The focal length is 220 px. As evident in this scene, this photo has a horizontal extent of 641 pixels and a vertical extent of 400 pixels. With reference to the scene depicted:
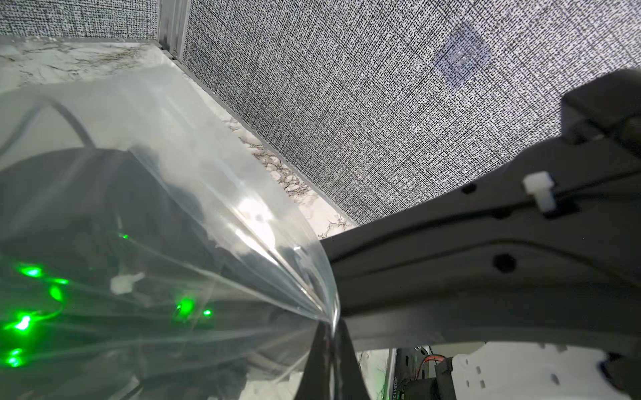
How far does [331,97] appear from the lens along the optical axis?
0.453 m

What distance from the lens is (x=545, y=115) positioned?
0.357m

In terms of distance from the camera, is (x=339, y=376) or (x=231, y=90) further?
(x=231, y=90)

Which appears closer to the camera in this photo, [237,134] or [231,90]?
[237,134]

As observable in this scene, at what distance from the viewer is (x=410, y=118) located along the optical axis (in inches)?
16.66

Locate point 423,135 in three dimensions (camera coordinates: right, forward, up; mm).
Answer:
(185, 431, 124)

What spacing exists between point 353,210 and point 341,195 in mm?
49

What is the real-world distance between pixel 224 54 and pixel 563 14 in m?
0.570

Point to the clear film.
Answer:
[208,225]

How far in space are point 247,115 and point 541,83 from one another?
551 millimetres

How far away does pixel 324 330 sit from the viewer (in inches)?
3.31

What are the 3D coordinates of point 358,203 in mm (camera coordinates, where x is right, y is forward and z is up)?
(79, 560, 1)

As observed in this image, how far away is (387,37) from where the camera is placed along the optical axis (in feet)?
1.227

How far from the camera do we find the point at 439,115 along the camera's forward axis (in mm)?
406

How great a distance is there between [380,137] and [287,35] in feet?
0.835

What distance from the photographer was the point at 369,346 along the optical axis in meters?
0.092

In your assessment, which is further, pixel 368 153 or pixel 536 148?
pixel 368 153

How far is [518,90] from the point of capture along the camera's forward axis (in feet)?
1.155
